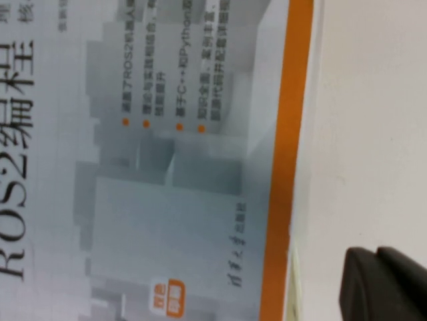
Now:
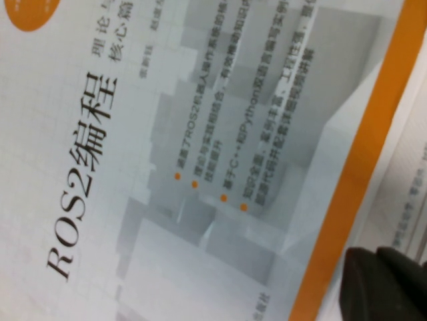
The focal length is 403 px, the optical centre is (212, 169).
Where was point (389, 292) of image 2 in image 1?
on the gripper
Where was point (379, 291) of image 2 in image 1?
on the gripper
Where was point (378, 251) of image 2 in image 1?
on the gripper
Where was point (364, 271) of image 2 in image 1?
on the gripper
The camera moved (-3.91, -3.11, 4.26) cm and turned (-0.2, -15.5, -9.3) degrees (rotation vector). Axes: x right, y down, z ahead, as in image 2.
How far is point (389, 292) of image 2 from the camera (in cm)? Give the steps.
Match in image 1: it moves with the camera, so can't triangulate
Depth ≈ 8.9 cm
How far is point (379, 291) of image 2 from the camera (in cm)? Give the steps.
Match in image 1: it moves with the camera, so can't triangulate
Depth ≈ 9.0 cm
